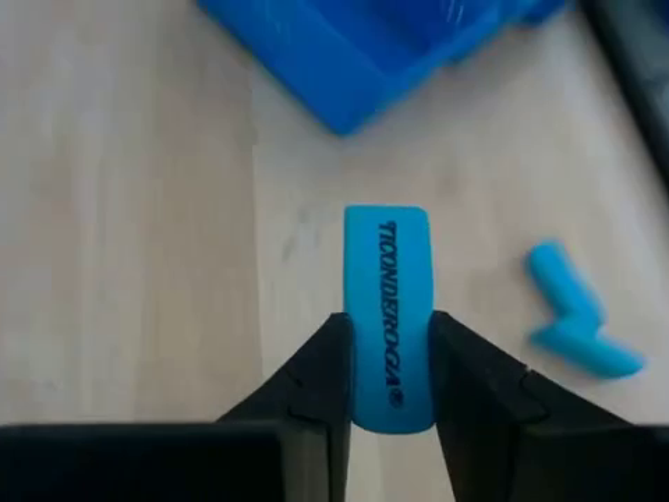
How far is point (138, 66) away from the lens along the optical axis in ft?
0.742

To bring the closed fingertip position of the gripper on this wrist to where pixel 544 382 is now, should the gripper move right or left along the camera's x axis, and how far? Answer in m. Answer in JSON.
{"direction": "right", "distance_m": 0.020}

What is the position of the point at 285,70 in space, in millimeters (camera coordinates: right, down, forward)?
(-26, -96, 238)

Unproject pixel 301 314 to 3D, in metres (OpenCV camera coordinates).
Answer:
(-0.014, 0.028, 0.198)

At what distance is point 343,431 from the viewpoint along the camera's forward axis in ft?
0.238

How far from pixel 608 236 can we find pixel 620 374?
0.102 m

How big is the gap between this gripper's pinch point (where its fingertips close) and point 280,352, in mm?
90

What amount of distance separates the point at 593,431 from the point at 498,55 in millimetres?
347

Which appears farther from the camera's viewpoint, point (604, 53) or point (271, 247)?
point (604, 53)

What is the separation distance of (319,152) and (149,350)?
12.9 centimetres

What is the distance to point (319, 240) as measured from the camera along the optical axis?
8.54 inches

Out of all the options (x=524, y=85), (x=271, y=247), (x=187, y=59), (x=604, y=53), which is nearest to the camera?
(x=271, y=247)

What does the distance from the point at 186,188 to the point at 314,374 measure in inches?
6.16

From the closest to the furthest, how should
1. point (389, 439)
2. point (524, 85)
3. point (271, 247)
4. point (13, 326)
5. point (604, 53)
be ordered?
point (13, 326) < point (389, 439) < point (271, 247) < point (524, 85) < point (604, 53)

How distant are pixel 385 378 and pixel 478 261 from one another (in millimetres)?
164

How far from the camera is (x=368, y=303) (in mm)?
102

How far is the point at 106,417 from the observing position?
0.159m

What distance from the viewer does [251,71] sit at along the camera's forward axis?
9.76 inches

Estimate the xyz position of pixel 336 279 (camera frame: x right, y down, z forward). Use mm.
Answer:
(1, 13, 211)

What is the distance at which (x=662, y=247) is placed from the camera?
0.298 metres

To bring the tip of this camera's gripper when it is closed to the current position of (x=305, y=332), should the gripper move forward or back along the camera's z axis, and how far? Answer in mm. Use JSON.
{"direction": "forward", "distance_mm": 87}

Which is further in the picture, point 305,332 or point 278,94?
point 278,94

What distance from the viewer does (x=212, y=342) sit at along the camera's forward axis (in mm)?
181

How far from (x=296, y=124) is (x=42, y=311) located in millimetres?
147

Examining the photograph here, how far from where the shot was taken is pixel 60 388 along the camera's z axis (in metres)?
0.159

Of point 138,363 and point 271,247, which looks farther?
point 271,247

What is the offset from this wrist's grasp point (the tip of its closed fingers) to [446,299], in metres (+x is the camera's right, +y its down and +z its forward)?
(0.044, 0.005, 0.117)
